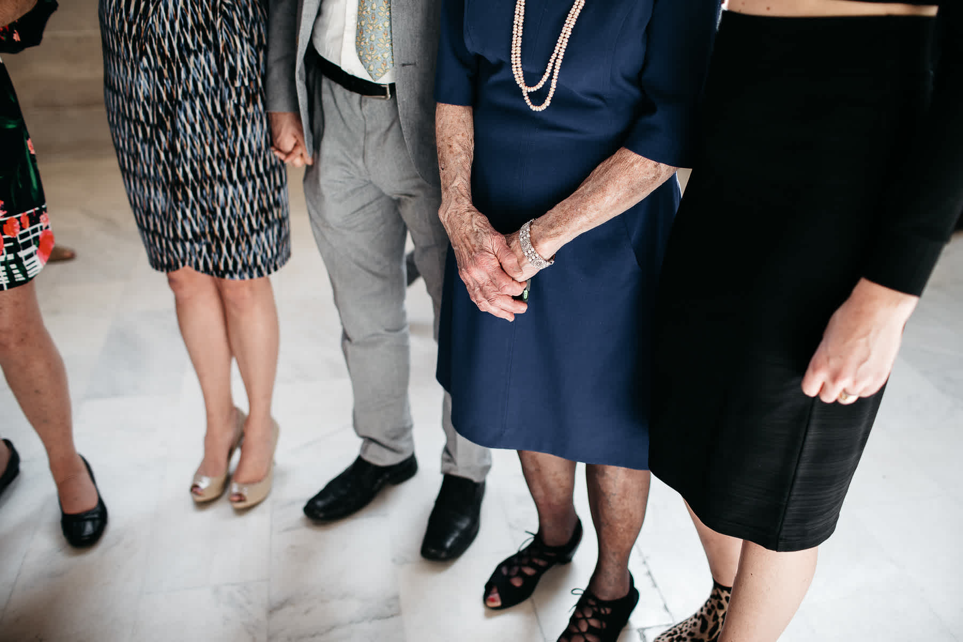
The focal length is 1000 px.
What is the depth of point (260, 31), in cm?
178.7
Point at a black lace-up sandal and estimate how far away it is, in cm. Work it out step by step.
Location: (529, 569)
Edge pixels: (484, 602), (581, 528)
Span in the image = √((581 - 484)² + (602 - 528)²) = 122 px
Real span ≈ 22.8 cm
Depth = focal length × real span / span in the image = 1000 × 22.8 / 122 = 186.9 cm
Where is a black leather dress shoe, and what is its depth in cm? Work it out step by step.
Location: (356, 488)
Edge pixels: (305, 514), (415, 459)
Span in the image = √((415 - 305)² + (514 - 459)²) = 123 px
Real span ≈ 25.5 cm
Depth = focal length × real span / span in the image = 1000 × 25.5 / 123 = 207.3 cm
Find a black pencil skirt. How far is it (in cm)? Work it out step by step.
Location: (776, 267)
Edge pixels: (726, 532), (826, 20)
Span in the image = √((826 - 726)² + (532 - 20)²) = 522 px
Real span ≈ 67.8 cm
Depth = focal length × real span / span in the image = 1000 × 67.8 / 522 = 129.9 cm
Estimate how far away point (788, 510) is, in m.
1.367
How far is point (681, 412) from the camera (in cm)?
144.0
